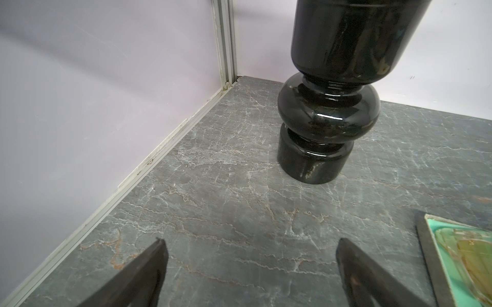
Judging by the wrist camera, the tool tip reaches alignment with the black vase by moving up.
To be in line with the black vase, the fingertips should slide 6.9 centimeters to the right.
The distance between the camera and the black vase comes out to 11.5 centimeters.
